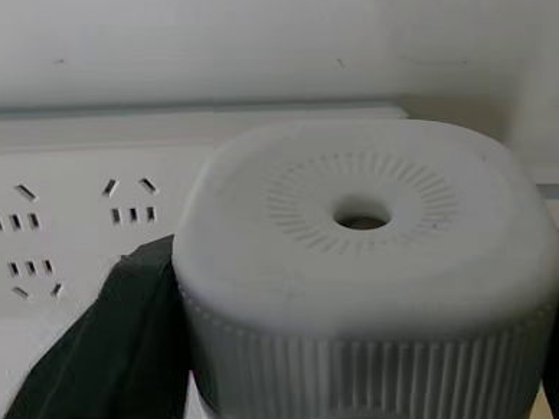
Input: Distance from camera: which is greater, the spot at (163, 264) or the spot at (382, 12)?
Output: spot at (382, 12)
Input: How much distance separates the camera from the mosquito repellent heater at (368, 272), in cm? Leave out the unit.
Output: 7.1
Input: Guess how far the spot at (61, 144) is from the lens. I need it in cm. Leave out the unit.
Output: 19.3
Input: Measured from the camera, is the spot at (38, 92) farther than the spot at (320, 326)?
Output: yes
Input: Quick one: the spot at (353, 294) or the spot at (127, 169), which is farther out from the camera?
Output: spot at (127, 169)
